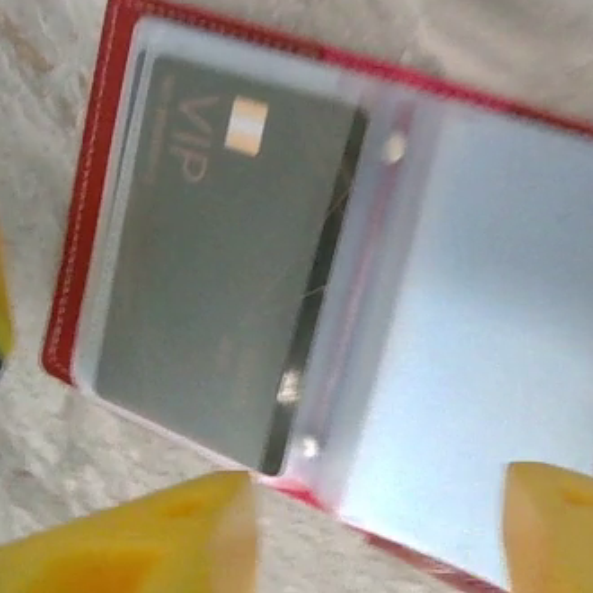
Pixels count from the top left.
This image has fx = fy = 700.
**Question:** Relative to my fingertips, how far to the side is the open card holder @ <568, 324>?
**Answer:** 0.039 m right

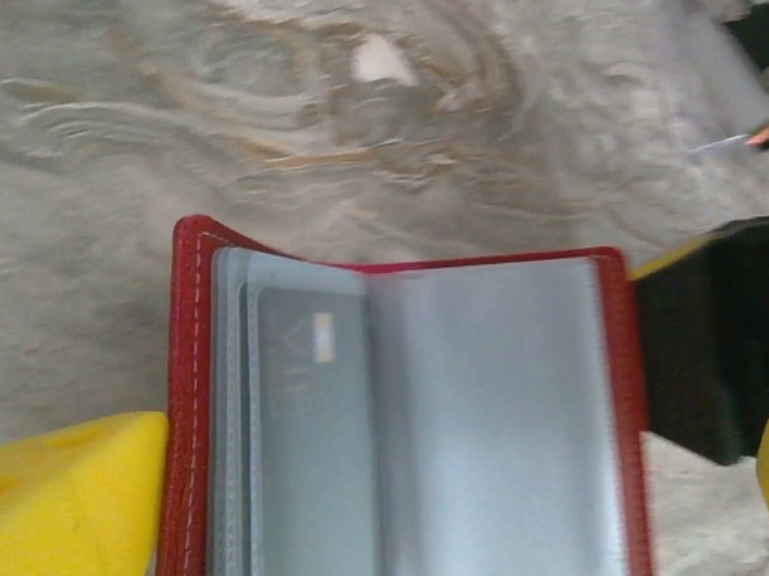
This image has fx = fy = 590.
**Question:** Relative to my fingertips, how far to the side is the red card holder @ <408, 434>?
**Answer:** 0.016 m left

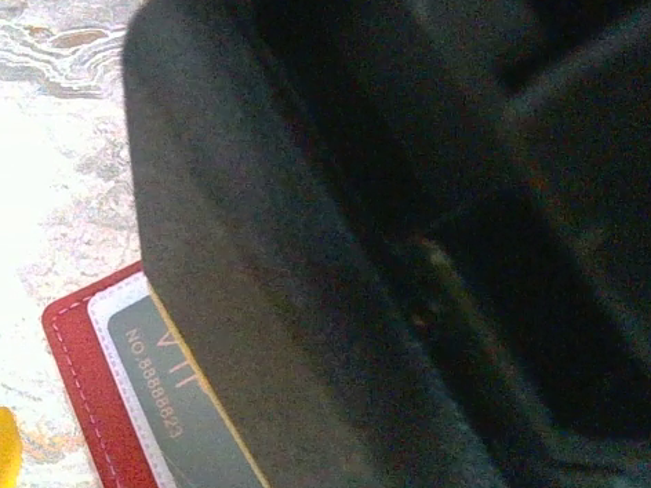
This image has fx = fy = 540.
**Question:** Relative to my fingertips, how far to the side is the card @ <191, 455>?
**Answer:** 0.020 m left

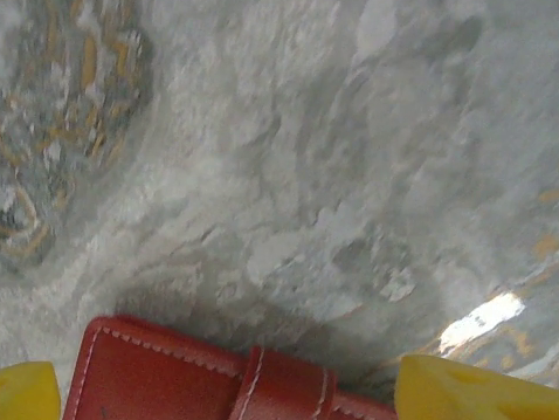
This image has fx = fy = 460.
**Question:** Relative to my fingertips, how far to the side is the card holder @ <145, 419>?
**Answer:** 0.021 m left

